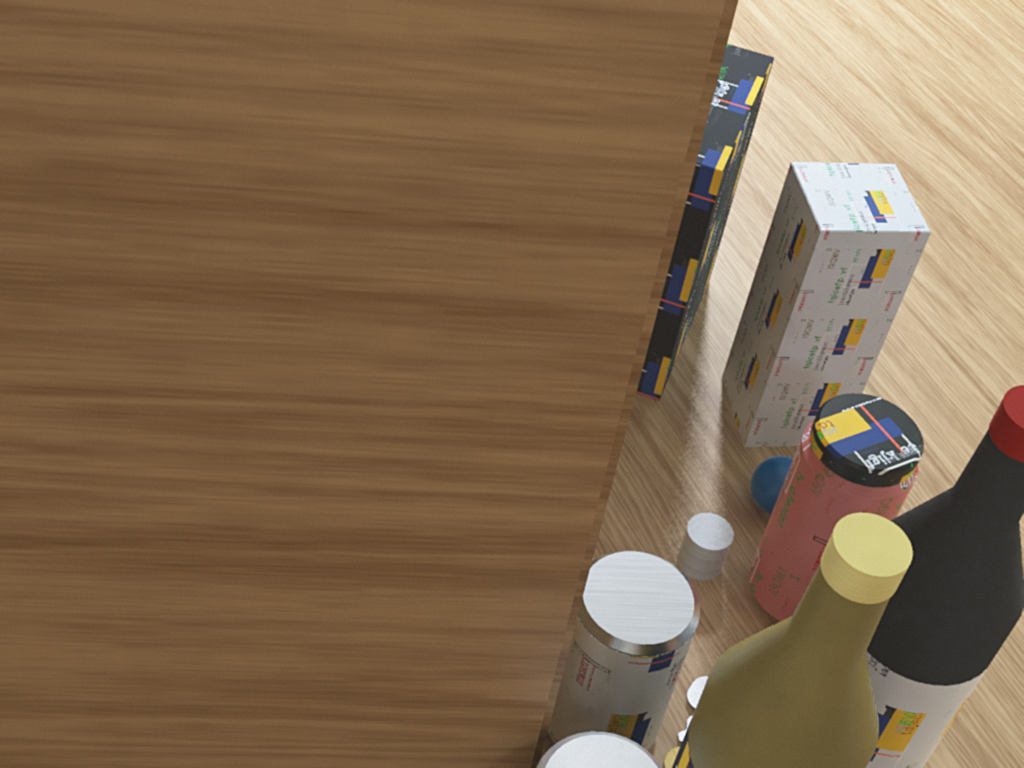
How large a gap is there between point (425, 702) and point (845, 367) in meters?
0.416

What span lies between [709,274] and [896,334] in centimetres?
15.3

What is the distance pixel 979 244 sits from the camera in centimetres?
115.9

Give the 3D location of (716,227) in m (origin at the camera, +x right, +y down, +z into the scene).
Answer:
(0.141, -0.108, 0.950)

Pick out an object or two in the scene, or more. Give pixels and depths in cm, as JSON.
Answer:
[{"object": "cylinder", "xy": [705, 546], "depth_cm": 85.3}, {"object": "box", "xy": [821, 295], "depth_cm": 86.3}]

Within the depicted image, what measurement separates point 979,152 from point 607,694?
758 mm

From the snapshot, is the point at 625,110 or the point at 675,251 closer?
the point at 625,110

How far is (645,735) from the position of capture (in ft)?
2.467

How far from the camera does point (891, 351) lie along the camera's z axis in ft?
3.446

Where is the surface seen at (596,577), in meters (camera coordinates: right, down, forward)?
(0.044, 0.100, 0.713)

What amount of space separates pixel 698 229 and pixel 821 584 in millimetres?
389

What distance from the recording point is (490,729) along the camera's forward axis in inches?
25.53

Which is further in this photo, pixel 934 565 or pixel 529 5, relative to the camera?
pixel 934 565

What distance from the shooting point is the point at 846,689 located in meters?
0.553

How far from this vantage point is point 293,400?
48.5 cm

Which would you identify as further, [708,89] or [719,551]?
[719,551]

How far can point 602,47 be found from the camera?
1.274 ft

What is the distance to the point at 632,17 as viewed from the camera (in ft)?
1.253
